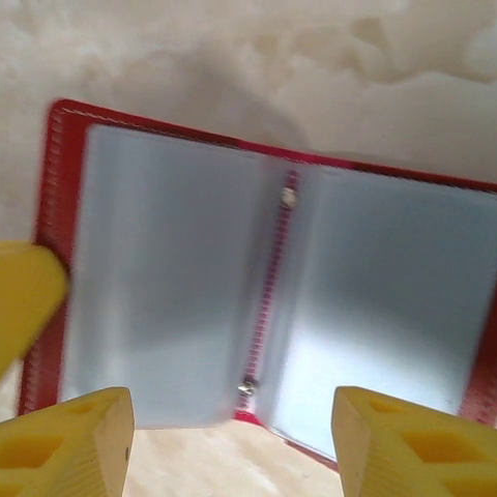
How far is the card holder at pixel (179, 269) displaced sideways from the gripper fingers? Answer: Approximately 16 mm left.
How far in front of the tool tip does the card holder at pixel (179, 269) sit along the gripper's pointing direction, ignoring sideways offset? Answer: It's 45 mm.
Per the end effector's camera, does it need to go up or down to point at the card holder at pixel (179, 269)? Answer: The gripper should go up.
